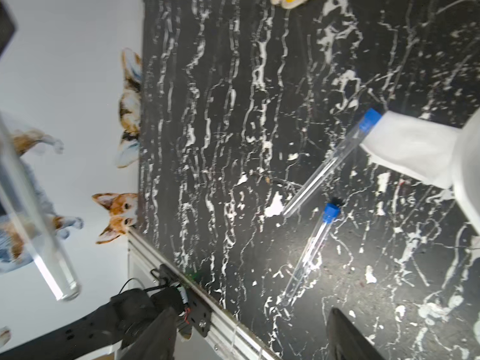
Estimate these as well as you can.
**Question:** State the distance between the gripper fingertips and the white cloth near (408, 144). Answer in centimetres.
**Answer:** About 21.2cm from the white cloth near (408, 144).

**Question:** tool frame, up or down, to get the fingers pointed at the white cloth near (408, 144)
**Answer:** You'd move up.

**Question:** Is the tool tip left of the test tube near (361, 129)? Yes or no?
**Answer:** yes

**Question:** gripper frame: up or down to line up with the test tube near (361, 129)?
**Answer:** Shift up.

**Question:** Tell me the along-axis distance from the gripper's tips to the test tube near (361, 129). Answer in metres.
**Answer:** Approx. 0.178m.

